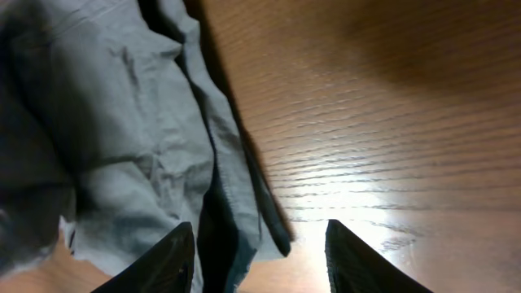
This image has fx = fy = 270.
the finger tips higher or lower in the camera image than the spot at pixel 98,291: Higher.
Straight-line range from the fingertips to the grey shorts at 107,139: 221 millimetres.
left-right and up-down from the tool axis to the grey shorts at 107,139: Left: 148 millimetres; down: 30 millimetres.
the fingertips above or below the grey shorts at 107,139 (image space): Below.
